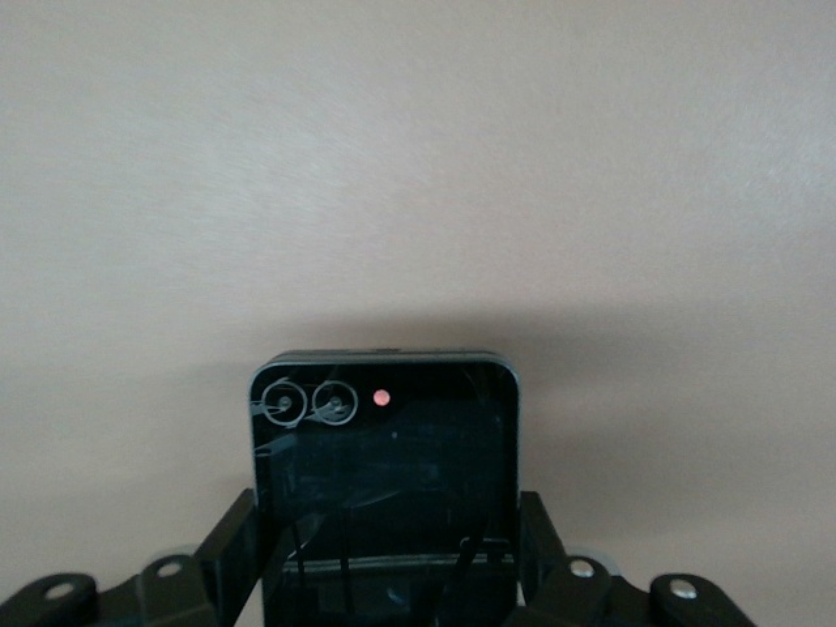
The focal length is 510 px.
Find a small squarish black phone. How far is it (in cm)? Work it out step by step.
Pixel: (384, 451)
Edges: (256, 488), (517, 488)
Size in pixels = 517 - 256 = 261 px
Real size ≈ 7.2 cm
Distance from the camera = focal length · real size / size in pixels = 510 · 7.2 / 261 = 14.1 cm
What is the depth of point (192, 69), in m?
0.182
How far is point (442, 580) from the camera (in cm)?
13.8
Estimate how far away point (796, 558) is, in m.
0.222
